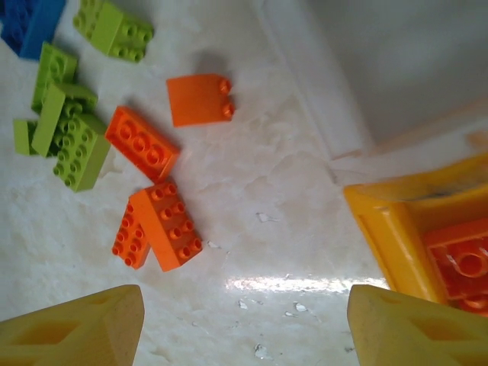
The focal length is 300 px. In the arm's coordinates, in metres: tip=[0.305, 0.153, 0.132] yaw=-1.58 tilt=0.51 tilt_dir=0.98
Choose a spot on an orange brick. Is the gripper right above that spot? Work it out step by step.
Orange brick: at (160, 210)
Spot straight below the gripper: (320, 209)
Gap right in the picture ≈ -0.112 m
Gap up in the picture ≈ -0.006 m
Picture right, in the arm's axes = (cos(yaw), sin(yaw)) = (cos(-1.58), sin(-1.58)) = (-0.009, -1.000)
Picture up, in the arm's axes = (-sin(yaw), cos(yaw)) = (1.000, -0.009)
Move = gap right × picture right + gap up × picture up = -0.112 × (-0.009, -1.000) + (-0.006) × (1.000, -0.009) = (-0.005, 0.112) m
Target = tip + move = (0.305, 0.153) + (-0.005, 0.112) = (0.300, 0.265) m
Distance to move = √((-0.005)² + 0.112²) = 0.112 m
Lined up (within 0.02 m)? 0.112 ≥ 0.02, so no
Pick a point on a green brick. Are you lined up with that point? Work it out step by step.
Green brick: at (81, 155)
Spot straight below the gripper: (320, 209)
Gap right in the picture ≈ -0.192 m
Gap up in the picture ≈ 0.032 m
Picture right, in the arm's axes = (cos(yaw), sin(yaw)) = (cos(-1.58), sin(-1.58)) = (-0.009, -1.000)
Picture up, in the arm's axes = (-sin(yaw), cos(yaw)) = (1.000, -0.009)
Move = gap right × picture right + gap up × picture up = -0.192 × (-0.009, -1.000) + 0.032 × (1.000, -0.009) = (0.034, 0.192) m
Target = tip + move = (0.305, 0.153) + (0.034, 0.192) = (0.339, 0.345) m
Distance to move = √(0.034² + 0.192²) = 0.195 m
Lined up (within 0.02 m)? 0.195 ≥ 0.02, so no
